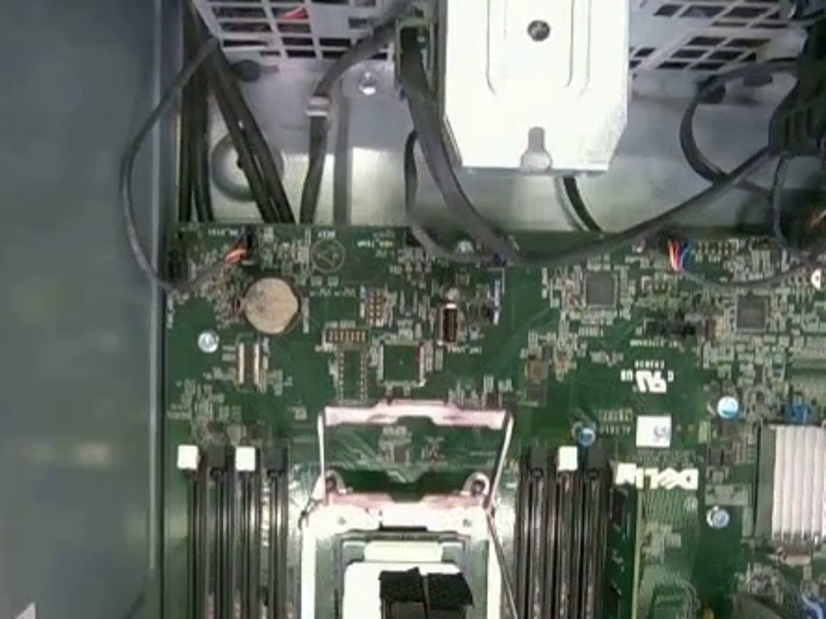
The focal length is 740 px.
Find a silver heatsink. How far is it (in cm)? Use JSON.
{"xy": [823, 474], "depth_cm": 27.5}
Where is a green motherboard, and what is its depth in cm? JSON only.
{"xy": [683, 461], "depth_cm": 28.4}
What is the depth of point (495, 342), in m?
0.281
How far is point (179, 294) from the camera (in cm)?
27.8
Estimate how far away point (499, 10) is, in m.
0.193
